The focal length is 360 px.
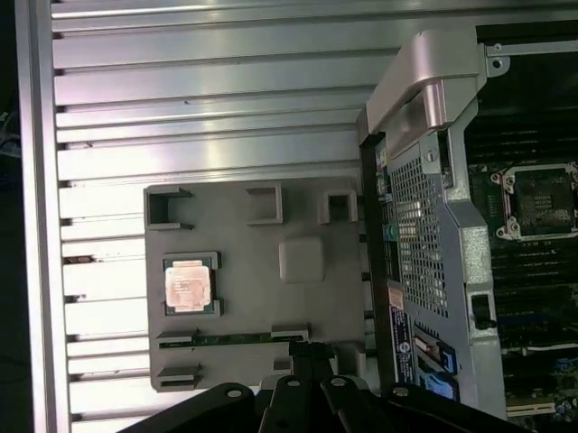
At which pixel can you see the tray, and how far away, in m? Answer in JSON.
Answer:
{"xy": [254, 262], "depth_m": 0.363}

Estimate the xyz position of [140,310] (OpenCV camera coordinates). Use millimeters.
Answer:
(-150, 91, 364)

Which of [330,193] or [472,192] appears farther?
[472,192]

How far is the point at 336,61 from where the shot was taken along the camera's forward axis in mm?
380

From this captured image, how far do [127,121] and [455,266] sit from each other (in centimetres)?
34.0

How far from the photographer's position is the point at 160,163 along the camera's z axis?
37.1 centimetres

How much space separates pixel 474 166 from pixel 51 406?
49.3 cm

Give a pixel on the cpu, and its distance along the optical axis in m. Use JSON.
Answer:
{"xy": [191, 285], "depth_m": 0.347}

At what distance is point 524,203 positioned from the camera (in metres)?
0.357

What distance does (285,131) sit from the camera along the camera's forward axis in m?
0.377

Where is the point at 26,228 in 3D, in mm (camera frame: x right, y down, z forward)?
(-268, 7, 364)

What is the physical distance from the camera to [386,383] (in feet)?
1.156

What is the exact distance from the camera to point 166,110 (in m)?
0.375

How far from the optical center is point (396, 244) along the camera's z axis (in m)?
0.322

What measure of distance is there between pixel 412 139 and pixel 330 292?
0.174 metres

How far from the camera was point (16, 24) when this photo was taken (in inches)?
14.75

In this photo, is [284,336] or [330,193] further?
[284,336]

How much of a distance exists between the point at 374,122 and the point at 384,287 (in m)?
0.159

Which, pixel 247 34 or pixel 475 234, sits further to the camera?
pixel 247 34
